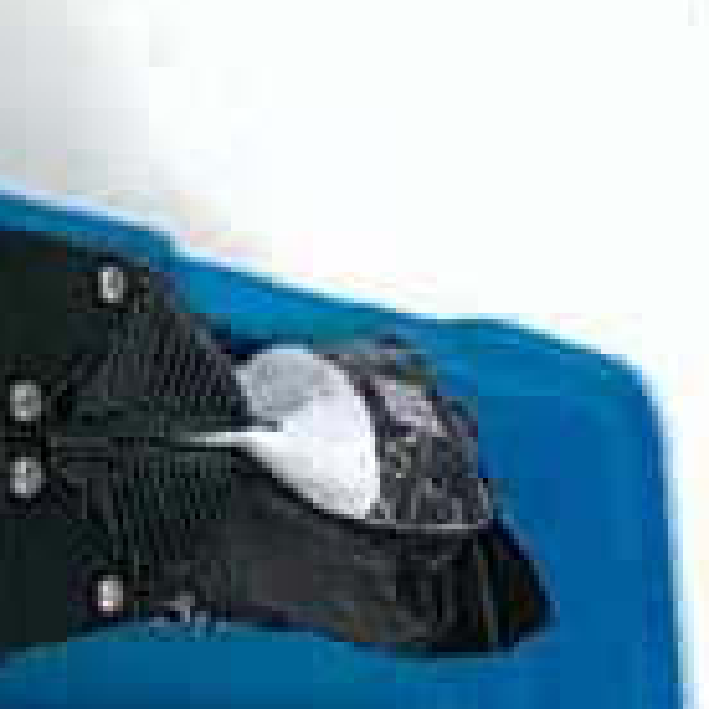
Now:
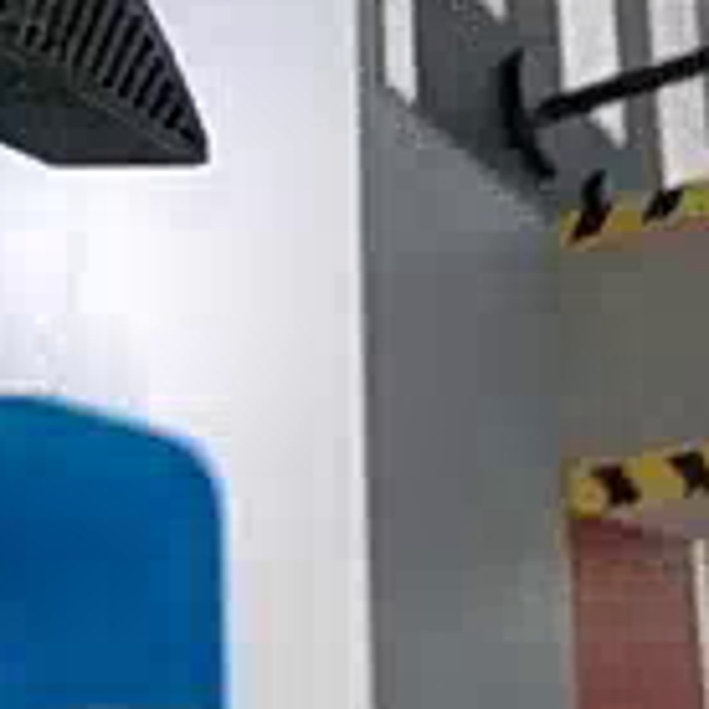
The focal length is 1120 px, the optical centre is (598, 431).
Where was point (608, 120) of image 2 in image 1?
out of view
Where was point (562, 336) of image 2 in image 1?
out of view
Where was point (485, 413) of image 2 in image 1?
out of view
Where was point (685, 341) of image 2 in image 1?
out of view
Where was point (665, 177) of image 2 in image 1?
out of view
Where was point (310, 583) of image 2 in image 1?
out of view
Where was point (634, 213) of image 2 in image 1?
out of view
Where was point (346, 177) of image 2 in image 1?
out of view
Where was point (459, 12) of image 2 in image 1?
out of view
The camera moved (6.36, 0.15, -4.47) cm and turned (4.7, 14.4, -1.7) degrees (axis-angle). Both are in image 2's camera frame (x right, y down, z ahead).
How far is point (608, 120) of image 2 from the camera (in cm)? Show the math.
In image 1: out of view, so can't triangulate
Depth ≈ 328.3 cm
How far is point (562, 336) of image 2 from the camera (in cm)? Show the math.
In image 1: out of view, so can't triangulate
Depth ≈ 264.3 cm
